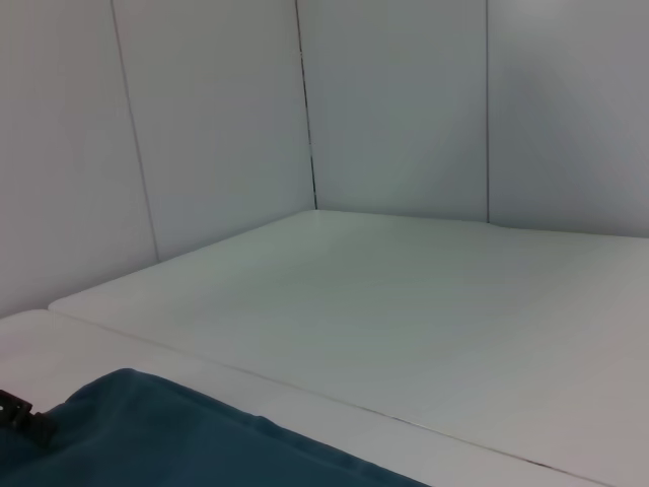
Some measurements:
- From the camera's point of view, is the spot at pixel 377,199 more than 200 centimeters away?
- no
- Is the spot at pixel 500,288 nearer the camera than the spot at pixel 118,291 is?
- yes
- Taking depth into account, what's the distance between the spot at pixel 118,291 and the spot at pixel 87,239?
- approximately 9.9 centimeters
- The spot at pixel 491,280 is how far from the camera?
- approximately 79.1 centimeters
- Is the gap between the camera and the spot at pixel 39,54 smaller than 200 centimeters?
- yes
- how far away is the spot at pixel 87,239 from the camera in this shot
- approximately 93.7 centimeters
